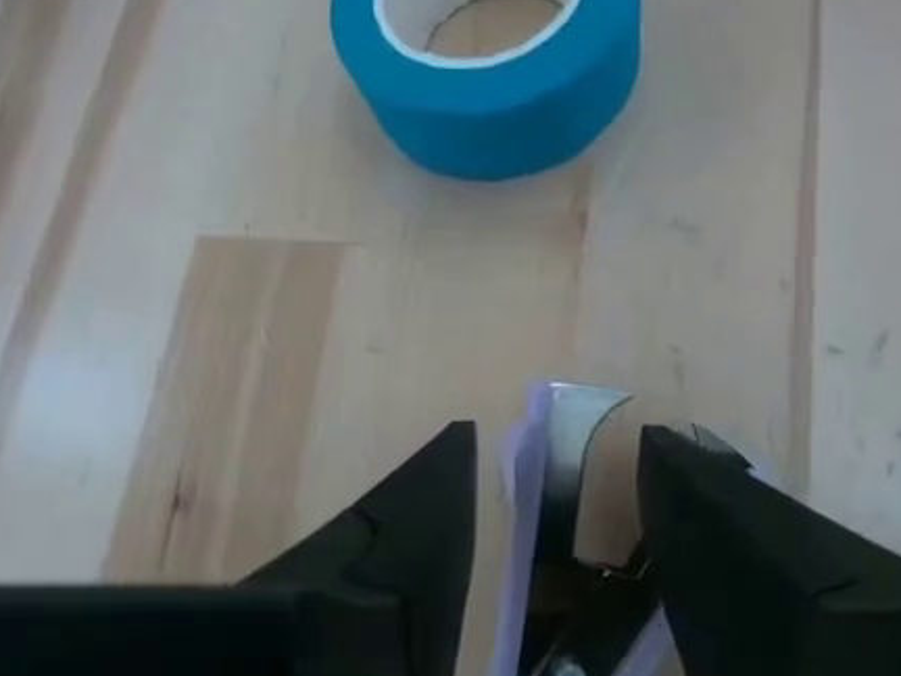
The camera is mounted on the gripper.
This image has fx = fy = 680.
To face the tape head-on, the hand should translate 1.1 centimeters left and 5.0 centimeters up.
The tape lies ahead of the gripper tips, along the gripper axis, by 3.6 centimeters.
